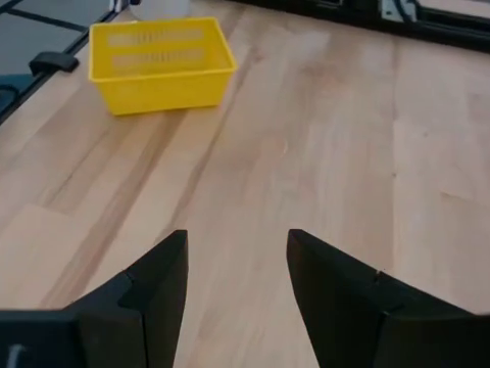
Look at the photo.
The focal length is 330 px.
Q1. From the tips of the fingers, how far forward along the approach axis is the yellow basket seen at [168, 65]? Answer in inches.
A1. 14.5

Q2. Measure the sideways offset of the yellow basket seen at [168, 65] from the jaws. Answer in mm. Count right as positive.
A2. -58

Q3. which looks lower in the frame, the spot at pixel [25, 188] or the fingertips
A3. the fingertips

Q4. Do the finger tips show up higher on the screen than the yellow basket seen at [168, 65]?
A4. no

